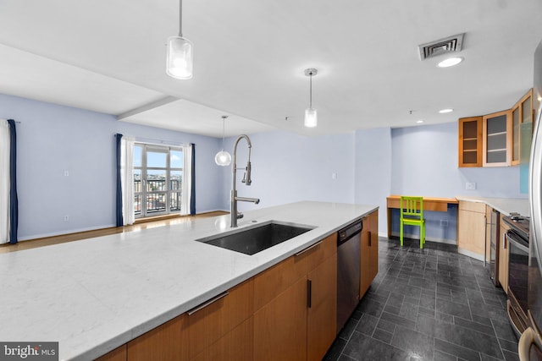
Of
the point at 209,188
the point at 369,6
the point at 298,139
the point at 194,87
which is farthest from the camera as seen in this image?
the point at 209,188

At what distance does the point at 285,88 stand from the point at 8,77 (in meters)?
3.81

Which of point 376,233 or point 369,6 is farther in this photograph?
point 376,233

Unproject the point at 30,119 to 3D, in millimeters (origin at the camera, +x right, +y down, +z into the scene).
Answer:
(-4311, -1095, 4281)

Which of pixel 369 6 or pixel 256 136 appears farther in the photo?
pixel 256 136

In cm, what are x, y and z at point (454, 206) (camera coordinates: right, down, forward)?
(334, 48, 434)

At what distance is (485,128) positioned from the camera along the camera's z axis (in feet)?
12.2

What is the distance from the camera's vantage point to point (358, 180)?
202 inches

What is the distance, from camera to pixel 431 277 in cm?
292

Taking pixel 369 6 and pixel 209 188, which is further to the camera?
pixel 209 188

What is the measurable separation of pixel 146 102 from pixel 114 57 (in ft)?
8.56

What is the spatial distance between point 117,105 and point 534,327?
5.67 metres

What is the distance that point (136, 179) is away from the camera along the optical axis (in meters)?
6.17

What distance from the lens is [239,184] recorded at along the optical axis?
7477 millimetres

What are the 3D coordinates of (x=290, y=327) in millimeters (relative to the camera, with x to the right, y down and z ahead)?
(100, 739, 1195)

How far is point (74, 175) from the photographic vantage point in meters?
4.82

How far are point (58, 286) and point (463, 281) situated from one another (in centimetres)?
371

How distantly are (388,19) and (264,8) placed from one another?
0.80 m

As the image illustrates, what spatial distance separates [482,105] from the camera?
3289 millimetres

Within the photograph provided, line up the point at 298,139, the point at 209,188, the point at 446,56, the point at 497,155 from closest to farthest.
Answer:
the point at 446,56
the point at 497,155
the point at 298,139
the point at 209,188

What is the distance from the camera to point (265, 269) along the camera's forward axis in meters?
1.02

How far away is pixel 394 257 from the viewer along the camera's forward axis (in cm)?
363

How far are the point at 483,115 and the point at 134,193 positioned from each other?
7154 mm
